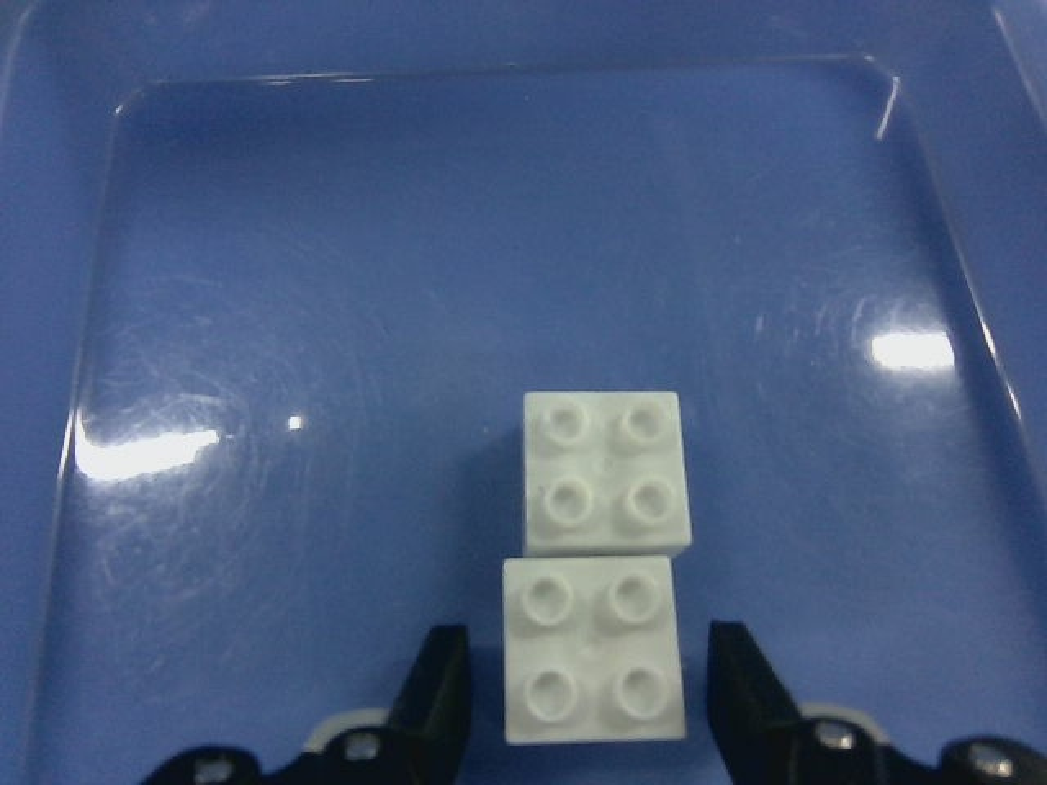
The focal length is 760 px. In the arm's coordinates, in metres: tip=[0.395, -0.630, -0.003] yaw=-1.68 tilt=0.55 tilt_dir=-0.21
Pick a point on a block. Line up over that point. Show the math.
Block: pixel (591, 622)
Going straight down, the gripper lands at: (582, 666)
Offset right in the image: about -0.002 m
Offset up in the image: about 0.006 m
Image right, in the arm's axes = (cos(yaw), sin(yaw)) = (cos(-1.68), sin(-1.68)) = (-0.109, -0.994)
Image up, in the arm's axes = (-sin(yaw), cos(yaw)) = (0.994, -0.109)
Move = offset right * image right + offset up * image up = -0.002 * (-0.109, -0.994) + 0.006 * (0.994, -0.109) = (0.006, 0.001) m
New position = tip + move = (0.395, -0.630) + (0.006, 0.001) = (0.401, -0.629) m
Distance to move = sqrt(0.006^2 + 0.001^2) = 0.006 m
Lined up to begin with (within 0.02 m)? 0.006 < 0.02, so yes
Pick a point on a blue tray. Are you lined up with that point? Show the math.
Blue tray: pixel (306, 233)
Going straight down, the gripper lands at: (582, 666)
Offset right in the image: about -0.067 m
Offset up in the image: about 0.103 m
Image right, in the arm's axes = (cos(yaw), sin(yaw)) = (cos(-1.68), sin(-1.68)) = (-0.109, -0.994)
Image up, in the arm's axes = (-sin(yaw), cos(yaw)) = (0.994, -0.109)
Move = offset right * image right + offset up * image up = -0.067 * (-0.109, -0.994) + 0.103 * (0.994, -0.109) = (0.110, 0.055) m
New position = tip + move = (0.395, -0.630) + (0.110, 0.055) = (0.505, -0.575) m
Distance to move = sqrt(0.110^2 + 0.055^2) = 0.123 m
Lined up (within 0.02 m)? 0.123 >= 0.02, so no
